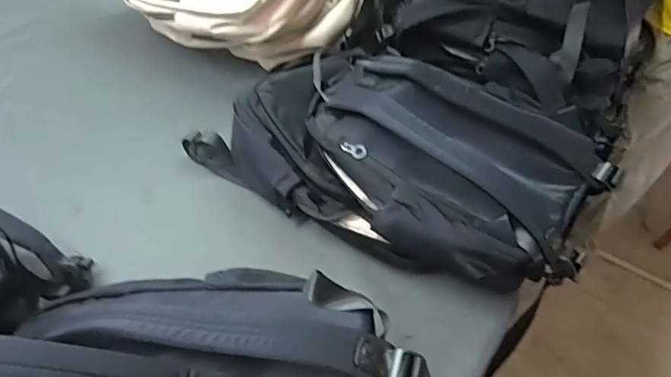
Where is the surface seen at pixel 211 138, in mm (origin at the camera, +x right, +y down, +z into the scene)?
(-191, -77, 729)

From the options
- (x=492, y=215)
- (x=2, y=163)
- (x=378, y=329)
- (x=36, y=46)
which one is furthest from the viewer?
(x=36, y=46)

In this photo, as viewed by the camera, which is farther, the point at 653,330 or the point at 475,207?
the point at 653,330

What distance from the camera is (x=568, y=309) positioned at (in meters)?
1.568

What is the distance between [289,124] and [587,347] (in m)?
1.330

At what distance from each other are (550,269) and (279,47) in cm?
63.7

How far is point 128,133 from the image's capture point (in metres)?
0.849

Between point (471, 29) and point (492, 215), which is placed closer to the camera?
point (492, 215)

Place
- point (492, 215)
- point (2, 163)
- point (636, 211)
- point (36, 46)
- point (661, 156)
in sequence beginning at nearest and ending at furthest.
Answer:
point (492, 215)
point (2, 163)
point (36, 46)
point (661, 156)
point (636, 211)

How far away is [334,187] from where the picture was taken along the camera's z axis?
0.647m

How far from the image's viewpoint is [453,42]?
2.808 feet

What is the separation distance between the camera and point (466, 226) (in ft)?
1.808

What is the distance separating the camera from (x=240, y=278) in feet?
1.600

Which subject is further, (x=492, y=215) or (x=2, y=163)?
(x=2, y=163)

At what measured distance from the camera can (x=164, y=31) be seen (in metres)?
0.997

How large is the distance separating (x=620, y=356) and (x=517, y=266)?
4.188ft

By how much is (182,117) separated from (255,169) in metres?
0.321

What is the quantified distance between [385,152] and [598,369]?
1285 millimetres

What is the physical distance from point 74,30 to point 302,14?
1.562 feet

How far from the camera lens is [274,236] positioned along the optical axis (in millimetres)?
630

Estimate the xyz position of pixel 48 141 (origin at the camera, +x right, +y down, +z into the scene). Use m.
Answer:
(-0.485, -0.079, 0.787)

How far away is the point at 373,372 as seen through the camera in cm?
38.0

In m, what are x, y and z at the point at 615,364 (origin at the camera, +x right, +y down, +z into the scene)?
(0.877, 0.552, 1.511)
